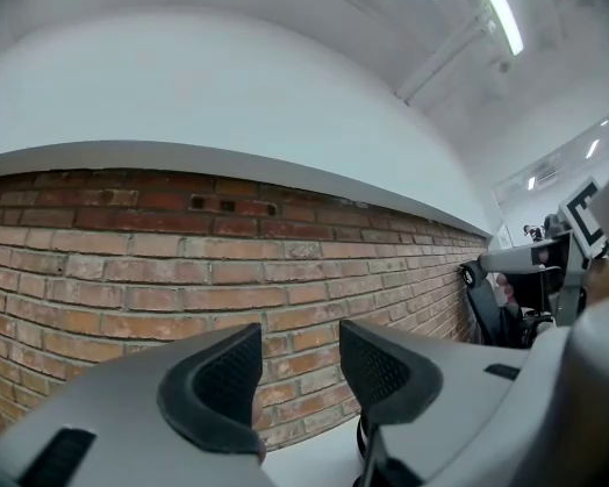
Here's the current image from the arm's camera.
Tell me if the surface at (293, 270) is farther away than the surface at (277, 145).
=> Yes.
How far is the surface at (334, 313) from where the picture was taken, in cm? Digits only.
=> 46.5
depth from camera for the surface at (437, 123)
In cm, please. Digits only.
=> 193.1
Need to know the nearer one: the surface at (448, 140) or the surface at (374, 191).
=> surface at (374, 191)
